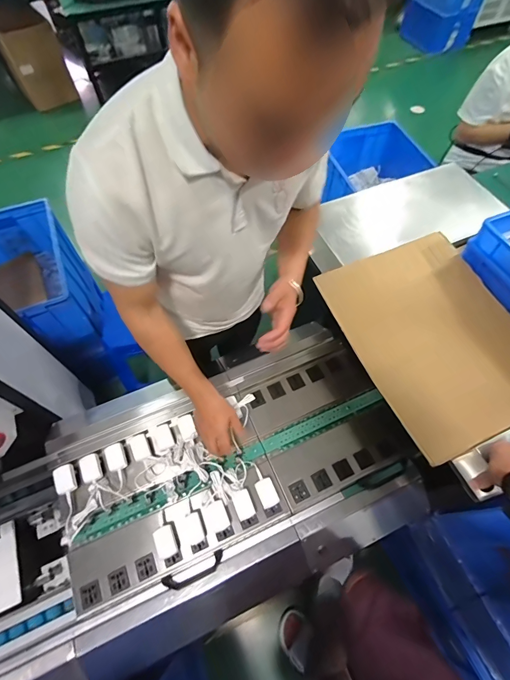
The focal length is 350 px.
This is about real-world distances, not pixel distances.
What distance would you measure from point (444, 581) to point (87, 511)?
0.92m

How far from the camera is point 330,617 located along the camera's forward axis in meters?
1.18

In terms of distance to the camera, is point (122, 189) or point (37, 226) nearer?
point (122, 189)

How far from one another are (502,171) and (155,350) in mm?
1340

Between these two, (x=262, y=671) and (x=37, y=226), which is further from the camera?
(x=37, y=226)

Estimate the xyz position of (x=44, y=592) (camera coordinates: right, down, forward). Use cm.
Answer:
(-47.9, 57.6, 79.6)

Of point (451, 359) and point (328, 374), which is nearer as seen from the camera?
point (451, 359)

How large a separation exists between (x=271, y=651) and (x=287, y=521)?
0.78 m

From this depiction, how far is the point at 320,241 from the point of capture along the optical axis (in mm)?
977

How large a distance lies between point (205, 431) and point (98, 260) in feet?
1.31

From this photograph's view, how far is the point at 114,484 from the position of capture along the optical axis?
83.6cm

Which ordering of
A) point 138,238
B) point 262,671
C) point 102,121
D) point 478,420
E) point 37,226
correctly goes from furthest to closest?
point 37,226 → point 262,671 → point 478,420 → point 138,238 → point 102,121

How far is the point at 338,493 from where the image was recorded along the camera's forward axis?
0.84 meters

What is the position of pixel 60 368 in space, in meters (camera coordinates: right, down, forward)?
(-0.679, 0.099, 1.218)

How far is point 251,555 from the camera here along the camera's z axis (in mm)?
779

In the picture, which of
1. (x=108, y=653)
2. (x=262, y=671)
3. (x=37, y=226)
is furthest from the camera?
(x=37, y=226)

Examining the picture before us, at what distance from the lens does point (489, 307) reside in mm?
889

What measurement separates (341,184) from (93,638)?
62.12 inches

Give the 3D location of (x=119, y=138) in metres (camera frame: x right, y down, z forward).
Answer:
(-0.164, -0.243, 0.420)

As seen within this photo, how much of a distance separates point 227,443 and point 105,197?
52.9cm

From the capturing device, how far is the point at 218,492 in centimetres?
79.4

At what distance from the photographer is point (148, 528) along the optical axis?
0.79 metres

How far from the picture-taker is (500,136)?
4.387 feet
